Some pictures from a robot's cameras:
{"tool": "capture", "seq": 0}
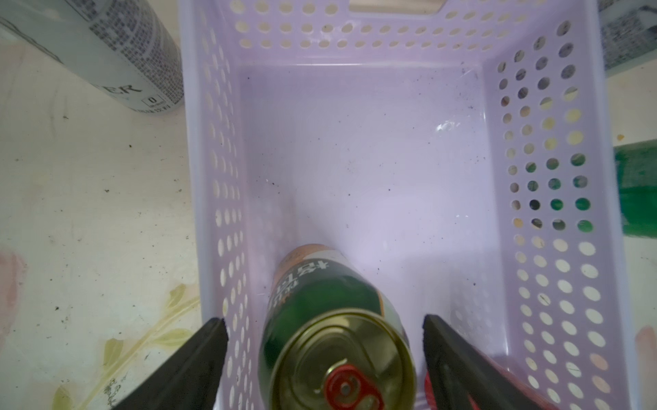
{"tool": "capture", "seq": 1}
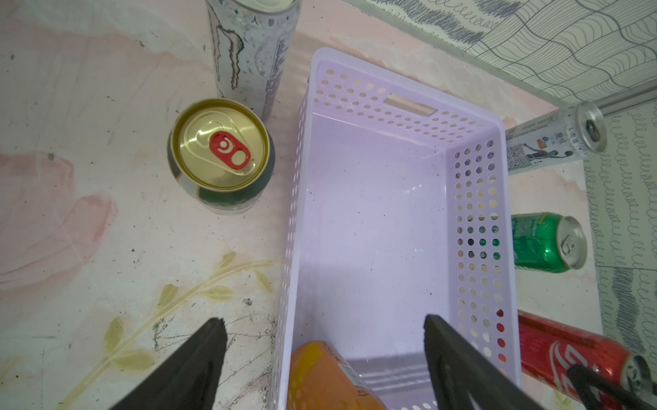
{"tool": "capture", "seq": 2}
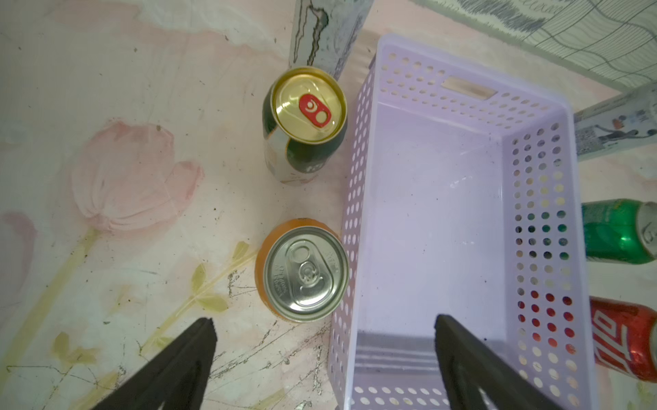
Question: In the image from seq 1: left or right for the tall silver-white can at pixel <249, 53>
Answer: left

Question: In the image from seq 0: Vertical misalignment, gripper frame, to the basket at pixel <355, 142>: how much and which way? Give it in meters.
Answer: up by 0.038 meters

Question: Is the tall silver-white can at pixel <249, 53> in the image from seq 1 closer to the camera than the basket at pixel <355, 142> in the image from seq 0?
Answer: yes

